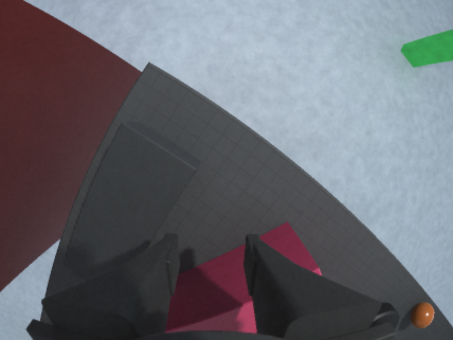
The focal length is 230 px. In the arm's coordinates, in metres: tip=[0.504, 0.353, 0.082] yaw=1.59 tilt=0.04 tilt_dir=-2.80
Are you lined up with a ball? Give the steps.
Ball: pixel (422, 315)
Going straight down, the gripper lands at: (213, 211)
Error right in the image: about 0.294 m
Error up in the image: about -0.151 m
Image right, in the arm's axes = (cos(yaw), sin(yaw)) = (cos(1.59), sin(1.59)) = (-0.019, 1.000)
Image up, in the arm's axes = (-sin(yaw), cos(yaw)) = (-1.000, -0.019)
Move = error right * image right + error up * image up = 0.294 * (-0.019, 1.000) + (-0.151) * (-1.000, -0.019) = (0.145, 0.297) m
Target = tip + move = (0.504, 0.353) + (0.145, 0.297) = (0.649, 0.650) m
Length of the move = sqrt(0.145^2 + 0.297^2) = 0.331 m
Lined up (within 0.02 m)? 0.331 >= 0.02, so no
